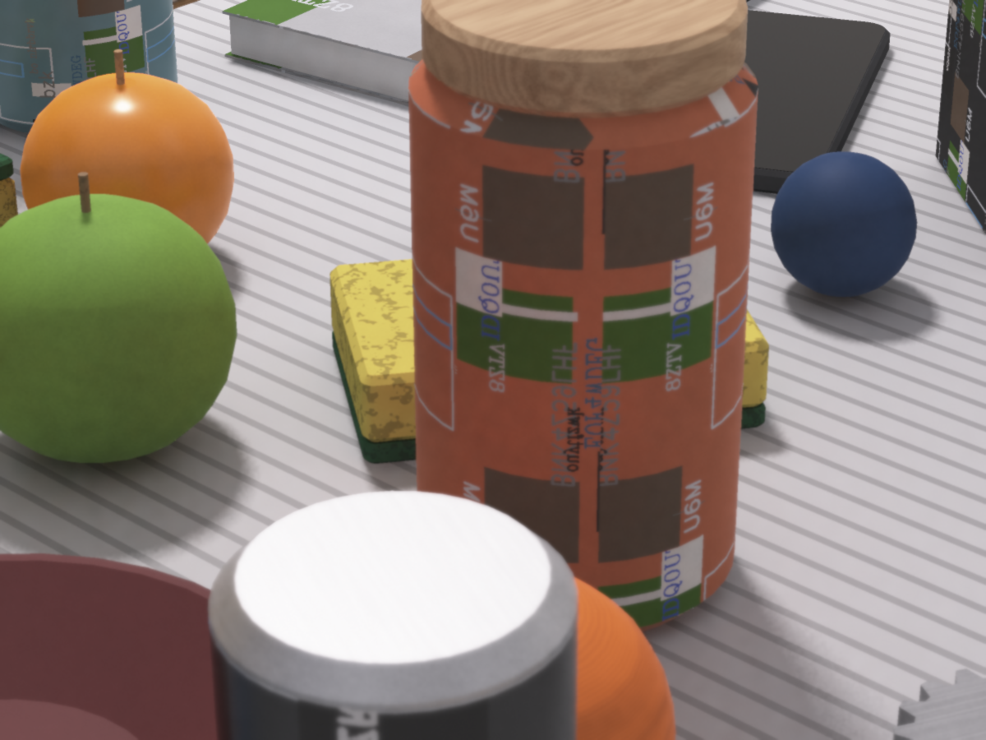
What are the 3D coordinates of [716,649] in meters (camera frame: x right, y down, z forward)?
(0.052, 0.065, 0.568)

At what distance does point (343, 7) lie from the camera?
90.1 cm

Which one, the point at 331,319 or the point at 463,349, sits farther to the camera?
the point at 331,319

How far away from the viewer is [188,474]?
0.64 metres

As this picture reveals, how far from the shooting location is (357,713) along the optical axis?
0.33 m

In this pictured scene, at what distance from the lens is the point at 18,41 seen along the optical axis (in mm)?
820

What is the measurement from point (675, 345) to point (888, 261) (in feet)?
0.63

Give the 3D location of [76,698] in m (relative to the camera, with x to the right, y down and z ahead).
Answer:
(-0.092, 0.073, 0.543)

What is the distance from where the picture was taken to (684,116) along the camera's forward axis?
0.51 meters

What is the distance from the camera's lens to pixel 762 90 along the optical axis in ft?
2.80

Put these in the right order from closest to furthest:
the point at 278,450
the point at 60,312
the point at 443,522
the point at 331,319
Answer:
the point at 443,522, the point at 60,312, the point at 278,450, the point at 331,319

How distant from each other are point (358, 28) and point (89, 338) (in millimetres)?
306

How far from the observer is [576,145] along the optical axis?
1.661ft

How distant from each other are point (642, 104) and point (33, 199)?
10.69 inches

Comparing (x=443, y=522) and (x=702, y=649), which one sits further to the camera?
(x=702, y=649)

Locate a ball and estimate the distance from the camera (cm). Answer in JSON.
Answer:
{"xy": [843, 224], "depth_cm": 70.2}

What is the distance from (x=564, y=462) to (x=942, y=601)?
0.352ft

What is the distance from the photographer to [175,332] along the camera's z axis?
61.2 centimetres
